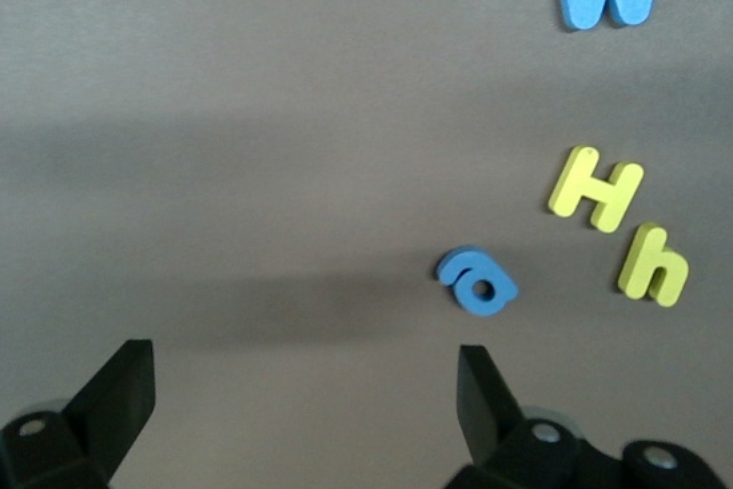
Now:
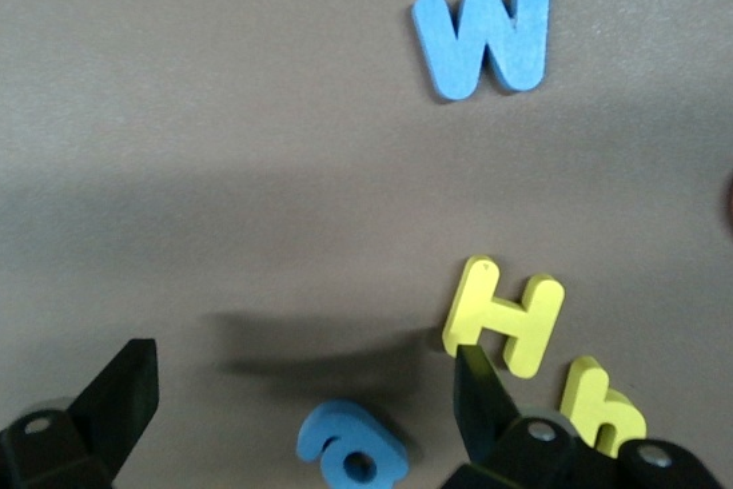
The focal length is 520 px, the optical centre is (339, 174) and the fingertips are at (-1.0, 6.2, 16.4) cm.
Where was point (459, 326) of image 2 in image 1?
[565, 195]
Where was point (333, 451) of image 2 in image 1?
[466, 279]
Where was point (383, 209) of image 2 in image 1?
[516, 108]
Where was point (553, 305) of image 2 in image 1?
[634, 181]
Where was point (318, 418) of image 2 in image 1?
[456, 254]
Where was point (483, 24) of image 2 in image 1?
out of view
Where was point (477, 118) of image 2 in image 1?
[592, 44]
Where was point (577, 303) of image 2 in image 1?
[650, 183]
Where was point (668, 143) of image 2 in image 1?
[732, 70]
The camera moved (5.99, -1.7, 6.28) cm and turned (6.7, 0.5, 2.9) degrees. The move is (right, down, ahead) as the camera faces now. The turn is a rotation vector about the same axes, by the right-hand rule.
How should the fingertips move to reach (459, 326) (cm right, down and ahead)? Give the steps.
Same point in image 1: (565, 195)
Lens distortion: small
Without the rotation = (565, 195) rotated by (-6.7, -0.5, -2.9) degrees = (564, 245)
Parallax in x = 564 - 459 = 105 px
Pixels from centre = 564 - 339 = 225 px
Depth = (focal length × move right - pixels from centre × move ahead) / parallax = (520 × 5.99 - 225 × 6.28) / 105 = (3114.8 - 1413) / 105 = 1701.8 / 105 = 16.2 cm
Right of the camera = (x - centre x) × depth / focal length = (459 - 339) × 16.2 / 520 = 3.7 cm
Down from the camera = (y - centre y) × depth / focal length = (326 - 174) × 16.2 / 520 = 4.7 cm
From the fingertips = (right, down, depth) - fingertips = (3.7, 4.7, 16.2) - (-1.0, 6.2, 16.4) = (4.7, -1.5, -0.2) cm
Between the fingers? maybe
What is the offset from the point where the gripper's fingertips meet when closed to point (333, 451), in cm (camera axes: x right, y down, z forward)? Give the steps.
Same point in image 1: (466, 279)
Lens distortion: small
Without the rotation = (466, 279) rotated by (-6.7, -0.5, -2.9) degrees = (472, 337)
Parallax in x = 472 - 333 = 139 px
Pixels from centre = 472 - 339 = 133 px
Depth = (focal length × move right - pixels from centre × move ahead) / parallax = (520 × 5.99 - 133 × 6.28) / 139 = (3114.8 - 835.24) / 139 = 2279.56 / 139 = 16.4 cm
Right of the camera = (x - centre x) × depth / focal length = (333 - 339) × 16.4 / 520 = -0.2 cm
Down from the camera = (y - centre y) × depth / focal length = (451 - 174) × 16.4 / 520 = 8.7 cm
From the fingertips = (right, down, depth) - fingertips = (-0.2, 8.7, 16.4) - (-1.0, 6.2, 16.4) = (0.8, 2.5, 0.0) cm
Between the fingers? no
